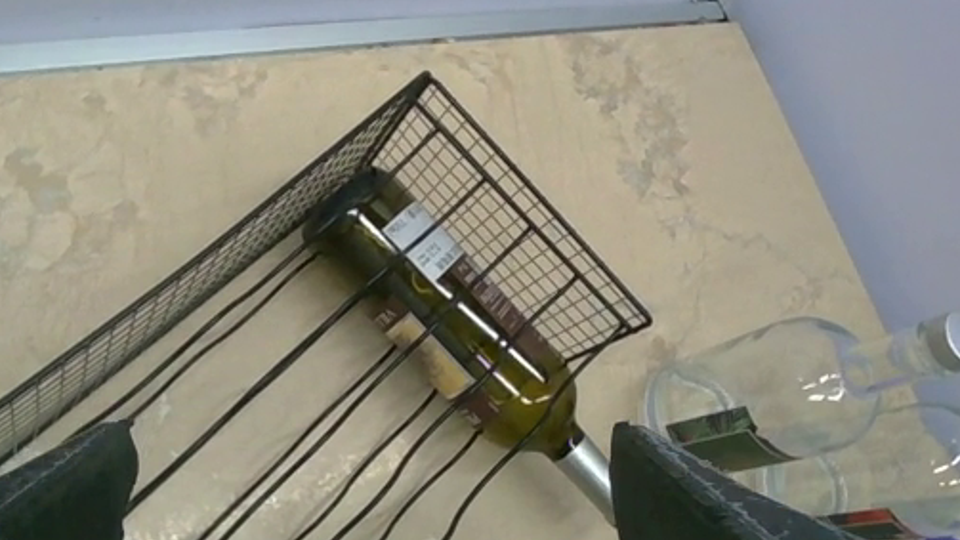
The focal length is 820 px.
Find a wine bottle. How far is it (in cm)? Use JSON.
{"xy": [928, 474], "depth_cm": 54.8}
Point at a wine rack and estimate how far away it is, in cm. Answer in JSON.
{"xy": [231, 298], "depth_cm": 53.7}
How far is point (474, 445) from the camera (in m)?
0.574
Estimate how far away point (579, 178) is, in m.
0.697
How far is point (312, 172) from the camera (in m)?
0.428
